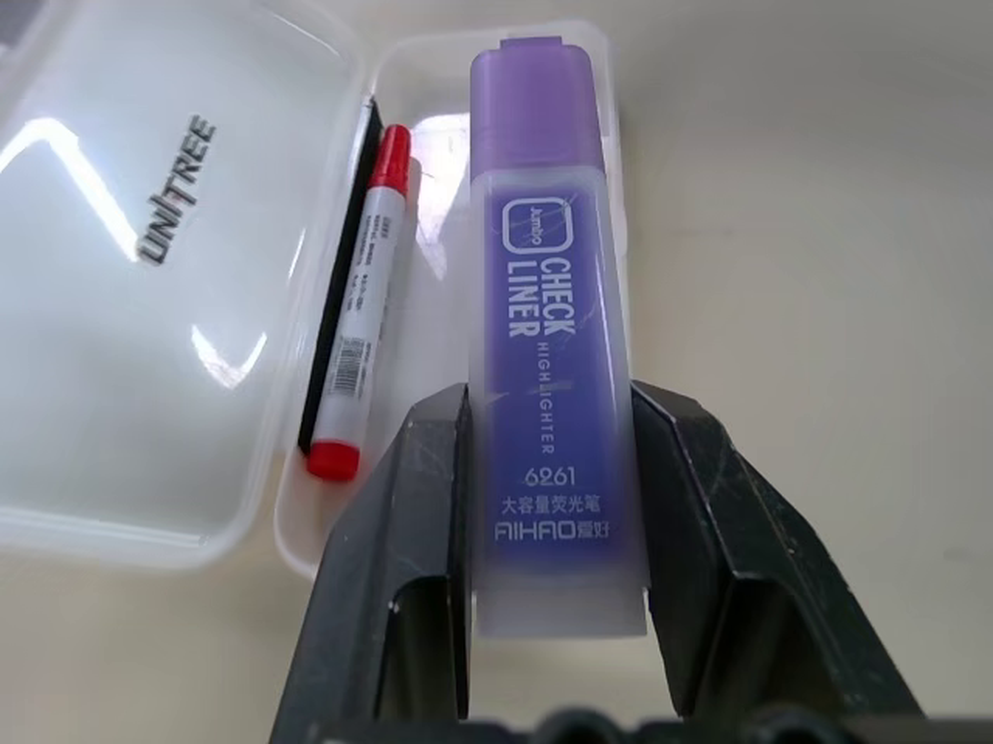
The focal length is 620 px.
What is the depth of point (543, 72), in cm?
11.1
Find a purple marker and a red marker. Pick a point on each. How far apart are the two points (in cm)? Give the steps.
Purple marker: pixel (560, 554), depth: about 8.0 cm
Red marker: pixel (343, 414), depth: about 16.9 cm
Difference in the image plane: about 5.2 cm
Depth difference = 16.9 - 8.0 = 8.9 cm
Total distance = sqrt(difference in the image plane^2 + depth difference^2) = sqrt(5.2^2 + 8.9^2) = 10.3 cm
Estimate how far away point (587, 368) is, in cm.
8.8
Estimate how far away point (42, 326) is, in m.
0.144
